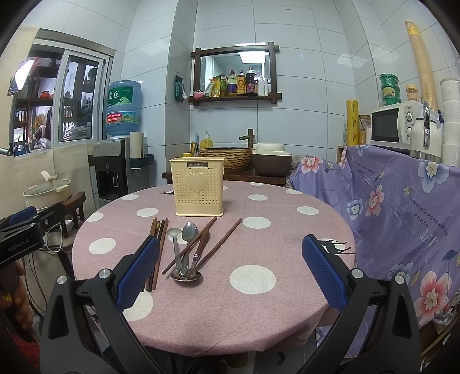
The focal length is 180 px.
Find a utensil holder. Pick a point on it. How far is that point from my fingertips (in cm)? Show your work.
Where the fingertips would meet: at (231, 234), depth ≈ 12.9 cm
Utensil holder: at (198, 186), depth ≈ 45.2 cm
Forward = object depth - fingertip depth = 45.2 - 12.9 = 32.3 cm
Right of the fingertips ≈ -8.3 cm
Down from the fingertips ≈ -3.4 cm
Straight-line distance = √(forward² + right² + down²) = √(32.3² + (-8.3)² + (-3.4)²) = 33.5 cm
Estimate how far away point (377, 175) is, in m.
0.659
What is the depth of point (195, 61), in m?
1.288
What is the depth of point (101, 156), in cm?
94.0
